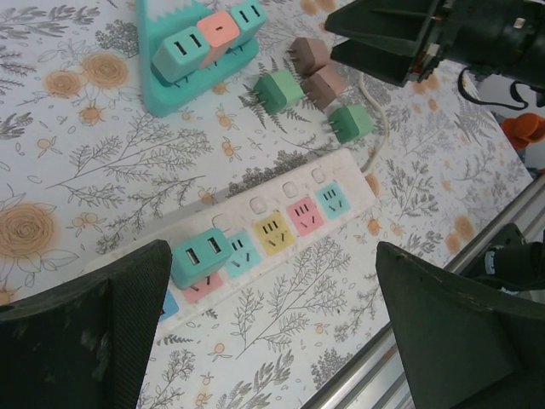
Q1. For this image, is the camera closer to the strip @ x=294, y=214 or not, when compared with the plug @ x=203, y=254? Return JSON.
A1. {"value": false}

